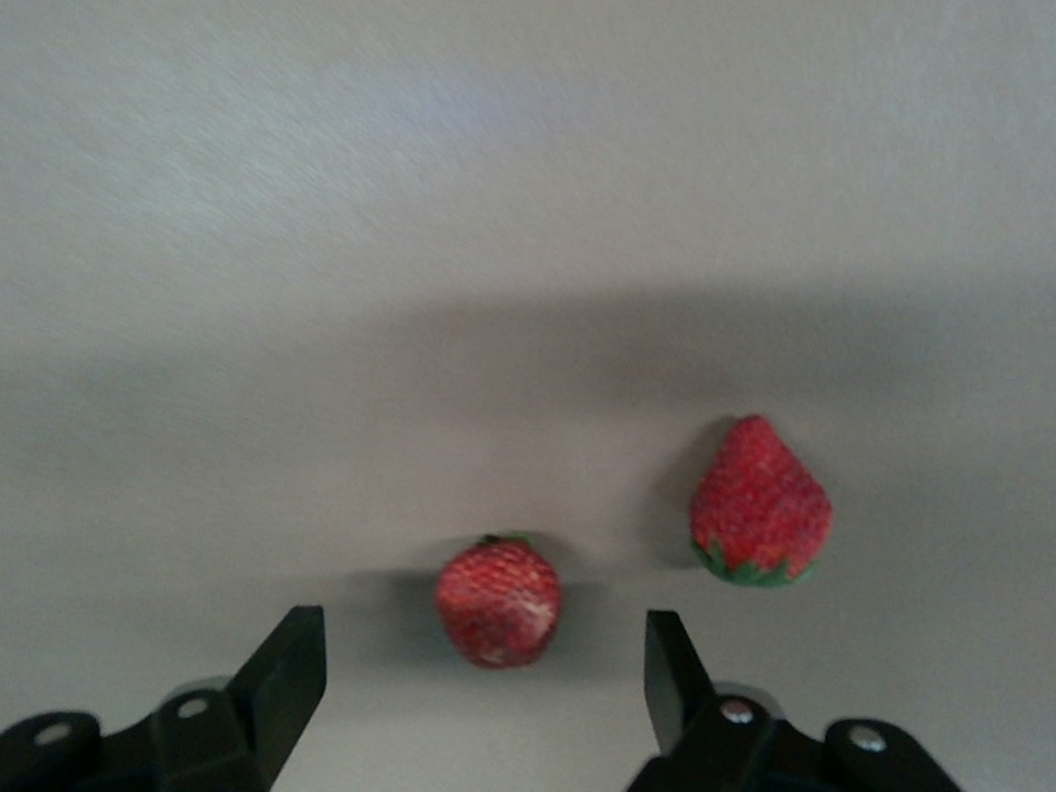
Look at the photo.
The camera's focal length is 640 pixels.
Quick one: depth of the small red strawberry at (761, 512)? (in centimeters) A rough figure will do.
14 cm
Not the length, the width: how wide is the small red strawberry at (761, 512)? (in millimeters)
30 mm
